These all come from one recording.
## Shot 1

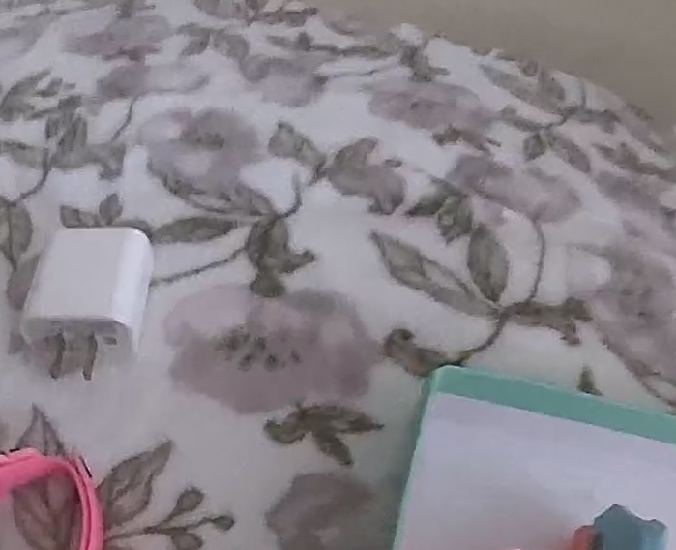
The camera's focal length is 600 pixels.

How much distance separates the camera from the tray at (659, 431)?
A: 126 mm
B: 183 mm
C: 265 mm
B
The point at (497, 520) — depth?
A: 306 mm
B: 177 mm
B
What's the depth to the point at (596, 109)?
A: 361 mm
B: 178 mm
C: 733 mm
A
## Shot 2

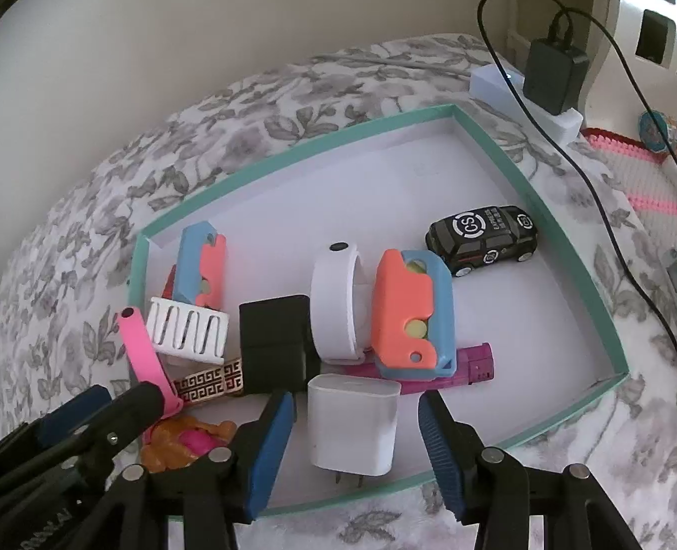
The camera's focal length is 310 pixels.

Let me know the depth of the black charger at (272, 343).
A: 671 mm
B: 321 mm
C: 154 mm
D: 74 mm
C
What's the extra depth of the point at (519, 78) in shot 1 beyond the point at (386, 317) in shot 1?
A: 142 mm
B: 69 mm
A
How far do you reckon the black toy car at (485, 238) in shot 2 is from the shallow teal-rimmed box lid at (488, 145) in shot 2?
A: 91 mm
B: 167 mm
A
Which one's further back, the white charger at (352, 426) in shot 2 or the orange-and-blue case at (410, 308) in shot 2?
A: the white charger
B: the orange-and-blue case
B
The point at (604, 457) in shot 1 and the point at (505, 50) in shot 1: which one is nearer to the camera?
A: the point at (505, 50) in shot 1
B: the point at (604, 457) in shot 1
B
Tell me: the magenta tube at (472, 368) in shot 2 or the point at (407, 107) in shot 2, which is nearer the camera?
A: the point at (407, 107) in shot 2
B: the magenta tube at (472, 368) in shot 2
B
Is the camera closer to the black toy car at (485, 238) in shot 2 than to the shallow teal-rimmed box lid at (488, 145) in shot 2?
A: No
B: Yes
B
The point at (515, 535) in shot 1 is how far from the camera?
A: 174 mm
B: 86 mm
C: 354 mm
A
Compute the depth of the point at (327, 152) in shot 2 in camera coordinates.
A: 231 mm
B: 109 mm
A
